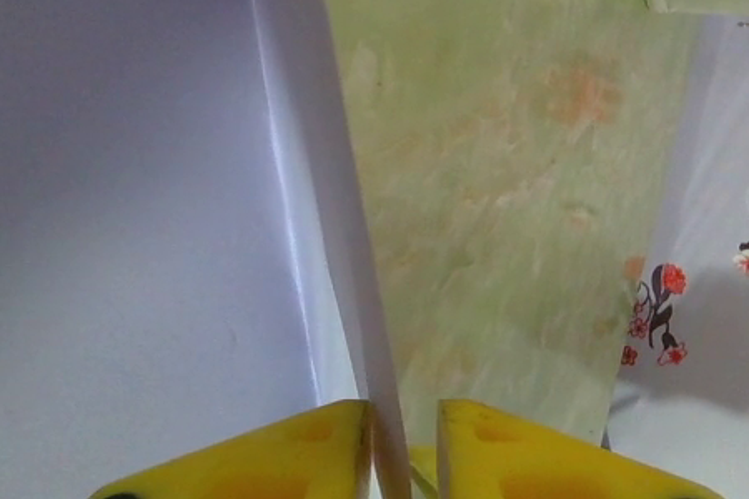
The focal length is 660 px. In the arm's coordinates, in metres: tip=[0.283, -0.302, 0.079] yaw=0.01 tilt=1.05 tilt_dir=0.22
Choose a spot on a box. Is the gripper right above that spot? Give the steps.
Box: pixel (80, 170)
Going straight down, the gripper lands at: (118, 281)
Offset right in the picture ~ -0.005 m
Offset up in the picture ~ 0.024 m
Picture right, in the arm's axes = (cos(yaw), sin(yaw)) = (cos(0.01), sin(0.01)) = (1.000, 0.010)
Picture up, in the arm's axes = (-sin(yaw), cos(yaw)) = (-0.010, 1.000)
Move = offset right * picture right + offset up * picture up = -0.005 * (1.000, 0.010) + 0.024 * (-0.010, 1.000) = (-0.005, 0.024) m
Target = tip + move = (0.283, -0.302) + (-0.005, 0.024) = (0.278, -0.278) m
Distance to move = sqrt((-0.005)**2 + 0.024**2) = 0.025 m
Lined up (within 0.02 m)? 0.025 >= 0.02, so no
